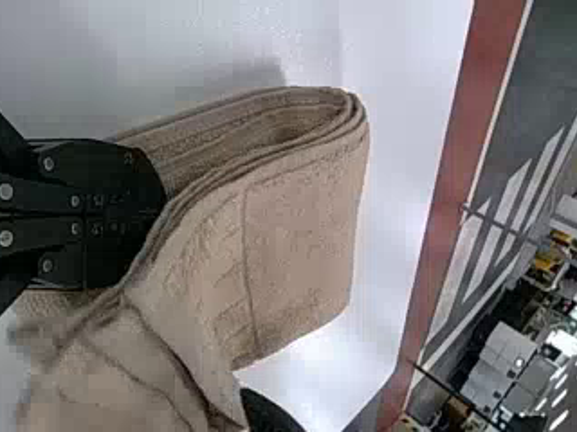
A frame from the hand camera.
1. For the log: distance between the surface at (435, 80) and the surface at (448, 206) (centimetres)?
298.7 centimeters
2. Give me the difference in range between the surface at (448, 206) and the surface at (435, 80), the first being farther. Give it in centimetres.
275.7 centimeters
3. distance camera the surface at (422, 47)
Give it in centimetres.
31.6 centimeters
